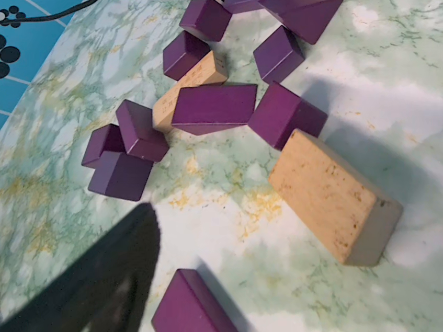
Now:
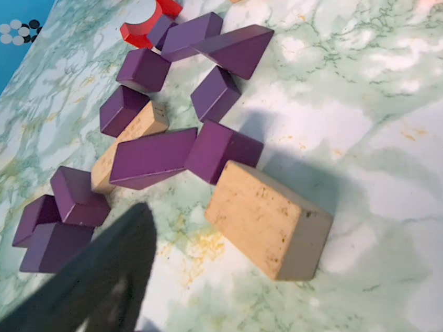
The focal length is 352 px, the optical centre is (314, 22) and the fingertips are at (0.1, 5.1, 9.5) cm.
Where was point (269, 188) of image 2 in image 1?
[339, 167]
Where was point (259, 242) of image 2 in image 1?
[327, 221]
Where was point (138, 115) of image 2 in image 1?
[200, 63]
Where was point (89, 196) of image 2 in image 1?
[150, 132]
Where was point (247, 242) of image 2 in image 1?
[314, 218]
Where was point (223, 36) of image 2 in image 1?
out of view
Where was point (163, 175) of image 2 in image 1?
[222, 126]
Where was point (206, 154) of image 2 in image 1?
[271, 117]
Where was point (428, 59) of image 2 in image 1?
out of view
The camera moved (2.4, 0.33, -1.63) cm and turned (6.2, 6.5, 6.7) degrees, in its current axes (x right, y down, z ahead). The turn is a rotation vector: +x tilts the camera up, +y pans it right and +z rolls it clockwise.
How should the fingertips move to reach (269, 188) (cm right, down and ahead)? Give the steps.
In image 1: (339, 167)
Lens distortion: small
With the camera's turn undone = (339, 167) rotated by (-6.2, -6.5, -6.7) degrees = (319, 211)
Disparity in x = 319 − 269 = 50 px
Pixels from centre = 319 − 314 = 5 px
Depth = (focal length × move right − pixels from centre × move ahead) ÷ disparity = (352 × 2.4 − 5 × (-1.63)) ÷ 50 = (844.8 − (-8.15)) ÷ 50 = 852.95 ÷ 50 = 17.1 cm
Right of the camera ≈ -2.2 cm
Down from the camera ≈ 7.6 cm
Offset = (right, down, depth) − fingertips = (-2.2, 7.6, 17.1) − (0.1, 5.1, 9.5) = (-2.3, 2.5, 7.6) cm
Would the fingertips close on that exact spot? no
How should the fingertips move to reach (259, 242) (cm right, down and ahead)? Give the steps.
In image 1: (327, 221)
Lens distortion: small
With the camera's turn undone = (327, 221) rotated by (-6.2, -6.5, -6.7) degrees = (314, 274)
Disparity in x = 314 − 259 = 55 px
Pixels from centre = 314 − 314 = 0 px
Depth = (focal length × move right − pixels from centre × move ahead) ÷ disparity = (352 × 2.4 − 0 × (-1.63)) ÷ 55 = (844.8 − 0) ÷ 55 = 844.8 ÷ 55 = 15.4 cm
Right of the camera ≈ -2.4 cm
Down from the camera ≈ 9.0 cm
Offset = (right, down, depth) − fingertips = (-2.4, 9.0, 15.4) − (0.1, 5.1, 9.5) = (-2.5, 3.9, 5.9) cm
Would the fingertips close on that exact spot? no
